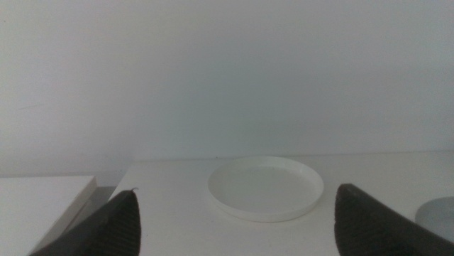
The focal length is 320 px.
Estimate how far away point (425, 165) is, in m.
0.59
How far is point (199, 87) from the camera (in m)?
0.61
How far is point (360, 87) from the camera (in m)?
0.61
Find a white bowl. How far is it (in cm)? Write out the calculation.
Position in the image: (265, 188)
Opposite edges: (208, 189), (323, 189)
Apparent span = 323 - 208 = 115 px
Physical span: about 18.0 cm
Distance from the camera = focal length * physical span / apparent span = 320 * 18.0 / 115 = 50.1 cm
